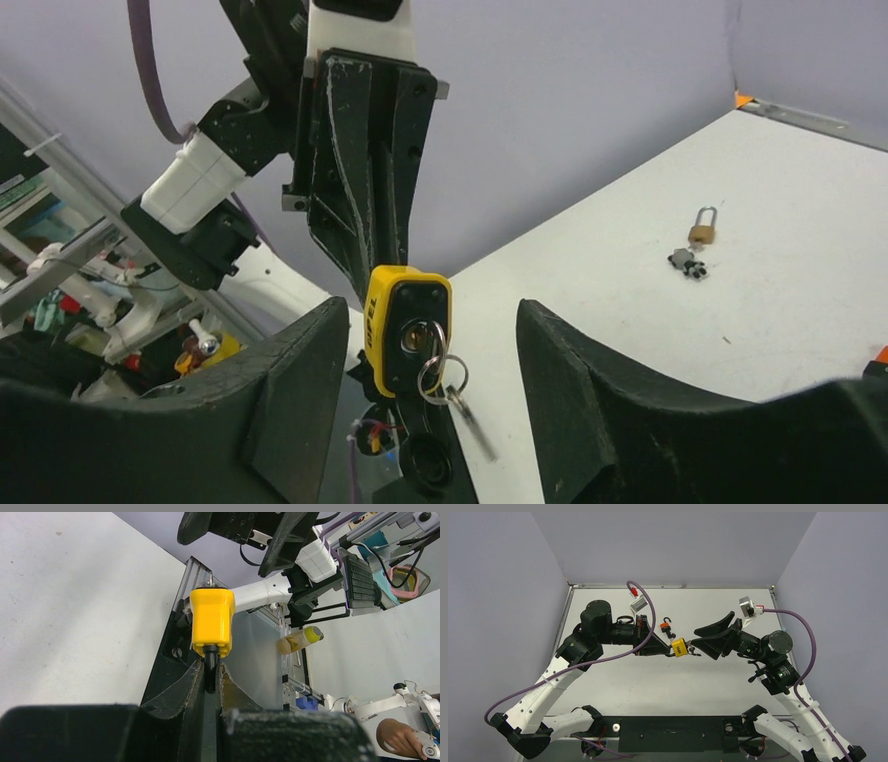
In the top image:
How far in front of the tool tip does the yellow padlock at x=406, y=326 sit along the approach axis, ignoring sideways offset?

Roughly 0.008 meters.

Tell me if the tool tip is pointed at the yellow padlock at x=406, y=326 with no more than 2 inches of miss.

yes

